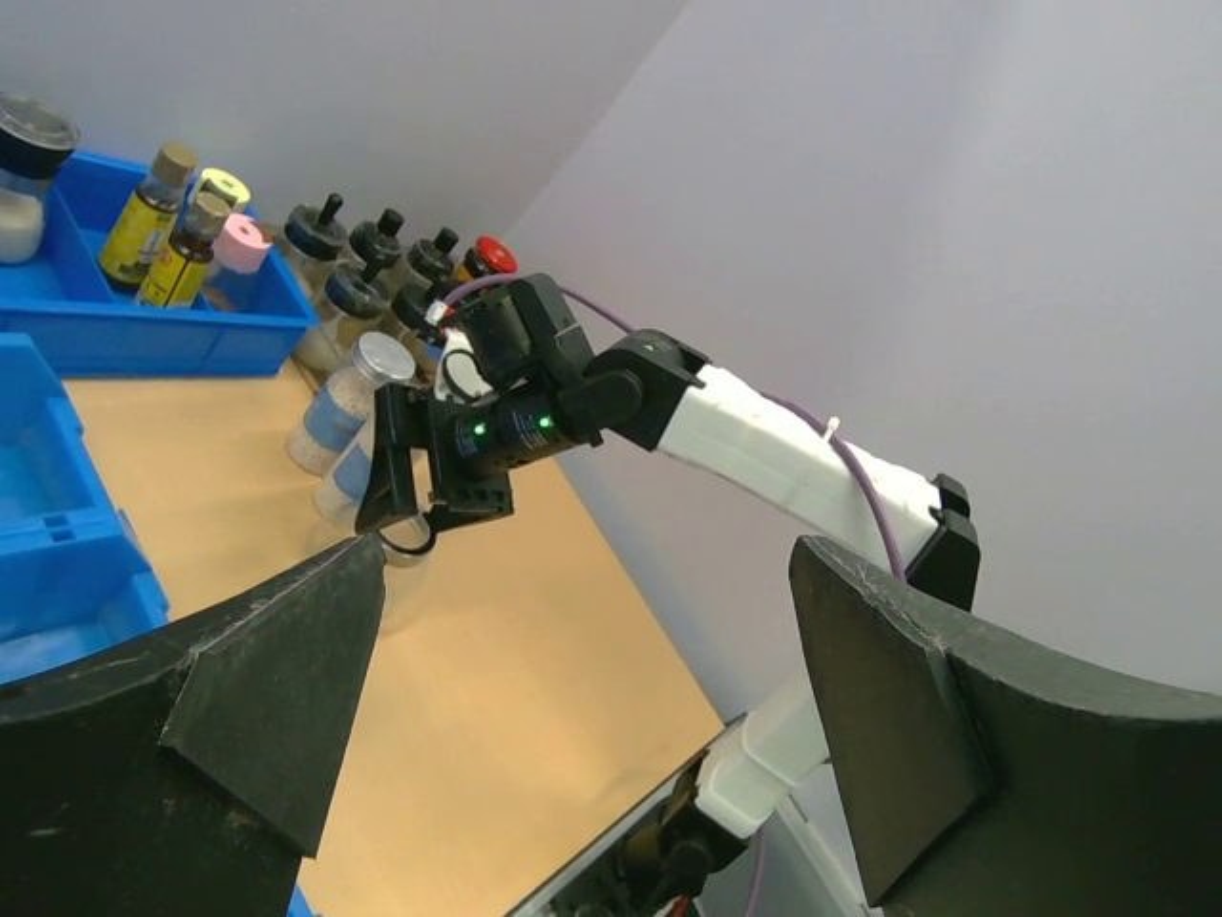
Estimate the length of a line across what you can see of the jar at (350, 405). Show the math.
Actual size ≈ 4.7 cm
Opposite edges: (327, 384), (365, 419)
Size in pixels = √((365 − 327)² + (419 − 384)²) = 52 px
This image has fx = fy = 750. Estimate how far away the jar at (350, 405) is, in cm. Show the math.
Depth = focal length × actual size ÷ size in pixels = 750 × 4.7 ÷ 52 = 67.8 cm
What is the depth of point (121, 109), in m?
0.649
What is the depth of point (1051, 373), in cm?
71.3
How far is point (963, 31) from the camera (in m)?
0.731
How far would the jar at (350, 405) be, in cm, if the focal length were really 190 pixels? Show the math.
Depth = focal length × actual size ÷ size in pixels = 190 × 4.7 ÷ 52 = 17.2 cm
